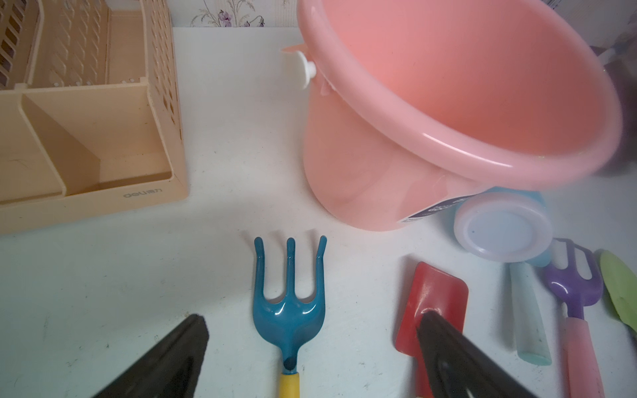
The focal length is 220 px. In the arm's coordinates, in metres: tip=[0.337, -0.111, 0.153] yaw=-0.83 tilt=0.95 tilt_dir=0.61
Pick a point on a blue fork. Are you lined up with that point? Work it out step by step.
Blue fork: pixel (289, 307)
Going straight down, the gripper lands at: (289, 319)
Offset right in the image ≈ 0.000 m
Offset up in the image ≈ 0.010 m
Image right, in the arm's axes = (cos(yaw), sin(yaw)) = (cos(-0.83), sin(-0.83)) = (0.675, -0.738)
Image up, in the arm's axes = (-sin(yaw), cos(yaw)) = (0.738, 0.675)
Move = offset right * image right + offset up * image up = 0.000 * (0.675, -0.738) + 0.010 * (0.738, 0.675) = (0.007, 0.007) m
New position = tip + move = (0.337, -0.111) + (0.007, 0.007) = (0.344, -0.104) m
Distance to move = sqrt(0.007^2 + 0.007^2) = 0.010 m
Lined up (within 0.02 m)? 0.010 < 0.02, so yes
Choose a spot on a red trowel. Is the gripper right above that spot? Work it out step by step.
Red trowel: pixel (432, 296)
Going straight down, the gripper lands at: (289, 319)
Offset right in the image ≈ 0.157 m
Offset up in the image ≈ 0.020 m
Image right, in the arm's axes = (cos(yaw), sin(yaw)) = (cos(-0.83), sin(-0.83)) = (0.675, -0.738)
Image up, in the arm's axes = (-sin(yaw), cos(yaw)) = (0.738, 0.675)
Move = offset right * image right + offset up * image up = 0.157 * (0.675, -0.738) + 0.020 * (0.738, 0.675) = (0.121, -0.102) m
New position = tip + move = (0.337, -0.111) + (0.121, -0.102) = (0.458, -0.213) m
Distance to move = sqrt(0.121^2 + (-0.102)^2) = 0.158 m
Lined up (within 0.02 m)? 0.158 >= 0.02, so no
